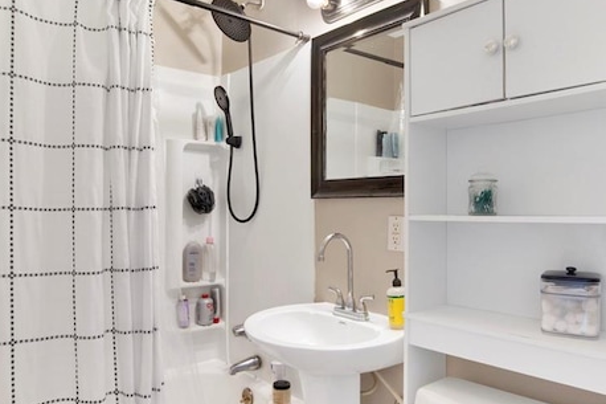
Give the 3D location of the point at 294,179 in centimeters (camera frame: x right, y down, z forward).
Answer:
(-4, -10, 218)

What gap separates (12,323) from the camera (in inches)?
44.4

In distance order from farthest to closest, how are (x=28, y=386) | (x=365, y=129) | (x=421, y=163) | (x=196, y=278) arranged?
(x=196, y=278)
(x=365, y=129)
(x=421, y=163)
(x=28, y=386)

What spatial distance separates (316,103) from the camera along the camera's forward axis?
2026 mm

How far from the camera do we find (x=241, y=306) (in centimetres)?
247

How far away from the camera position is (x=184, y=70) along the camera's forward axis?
252 centimetres

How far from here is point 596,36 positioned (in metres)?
1.05

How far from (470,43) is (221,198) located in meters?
1.64

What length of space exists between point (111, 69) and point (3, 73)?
245mm

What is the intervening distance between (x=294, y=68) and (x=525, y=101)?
4.03 feet

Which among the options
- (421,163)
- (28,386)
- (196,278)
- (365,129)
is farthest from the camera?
(196,278)

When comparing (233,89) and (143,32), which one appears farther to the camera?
(233,89)

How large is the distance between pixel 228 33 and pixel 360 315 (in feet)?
4.41

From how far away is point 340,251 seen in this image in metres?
1.96

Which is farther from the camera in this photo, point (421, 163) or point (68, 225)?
point (421, 163)

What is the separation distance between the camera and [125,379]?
125 cm

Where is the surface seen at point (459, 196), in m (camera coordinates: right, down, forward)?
(0.48, -0.02, 1.47)

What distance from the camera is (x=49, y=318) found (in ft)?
3.84

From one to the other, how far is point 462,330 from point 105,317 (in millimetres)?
924

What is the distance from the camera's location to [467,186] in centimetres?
145

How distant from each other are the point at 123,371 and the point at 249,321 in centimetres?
53

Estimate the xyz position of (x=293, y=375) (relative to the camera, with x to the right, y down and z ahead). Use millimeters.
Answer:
(-45, 786, 2155)

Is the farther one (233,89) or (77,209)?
(233,89)
